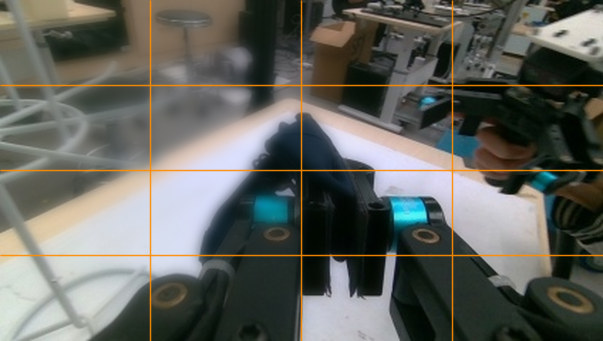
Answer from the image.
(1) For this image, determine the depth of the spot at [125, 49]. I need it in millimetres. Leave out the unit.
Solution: 2499
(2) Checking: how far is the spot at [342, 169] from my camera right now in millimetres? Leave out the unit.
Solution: 103
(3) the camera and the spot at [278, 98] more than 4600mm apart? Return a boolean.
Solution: false
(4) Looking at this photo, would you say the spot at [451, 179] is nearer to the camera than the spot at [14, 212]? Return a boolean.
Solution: false
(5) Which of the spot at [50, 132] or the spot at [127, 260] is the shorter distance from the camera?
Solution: spot at [127, 260]
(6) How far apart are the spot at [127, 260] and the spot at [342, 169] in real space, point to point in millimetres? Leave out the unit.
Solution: 326
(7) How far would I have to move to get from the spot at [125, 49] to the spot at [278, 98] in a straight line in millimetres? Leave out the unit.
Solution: 1318
